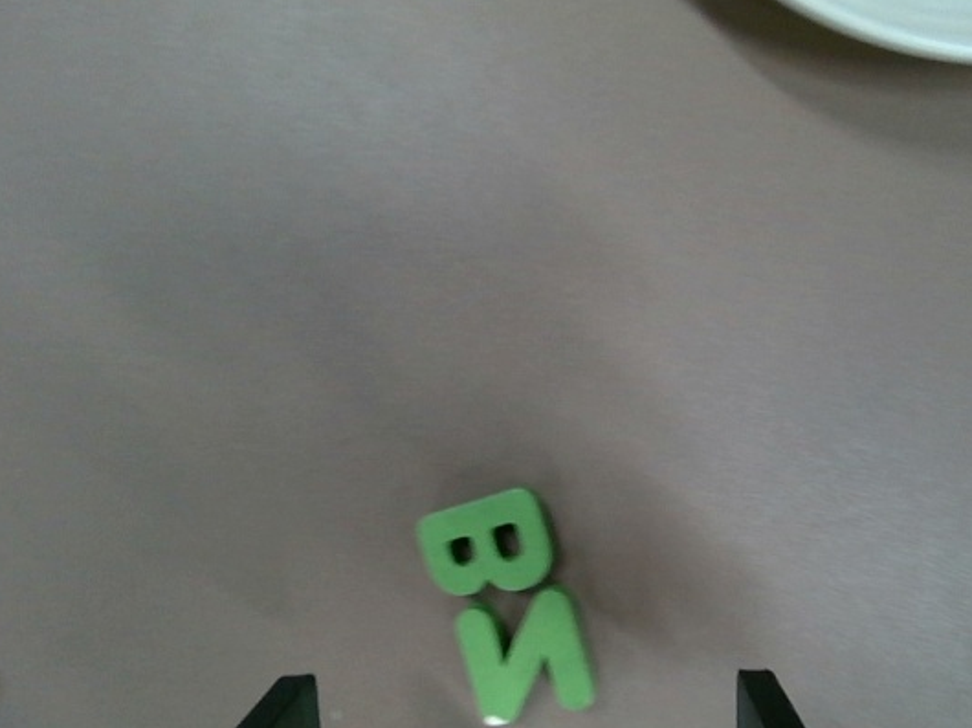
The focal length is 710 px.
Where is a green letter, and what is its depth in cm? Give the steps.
Location: (547, 639)
Edges: (469, 671), (585, 643)
Span in the image = √((585 - 469)² + (671 - 643)²) = 119 px
Actual span ≈ 3.0 cm
Depth = focal length × actual span / span in the image = 710 × 3.0 / 119 = 17.9 cm
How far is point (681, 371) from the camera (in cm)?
18.0
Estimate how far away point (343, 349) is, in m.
0.185
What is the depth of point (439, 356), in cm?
18.3
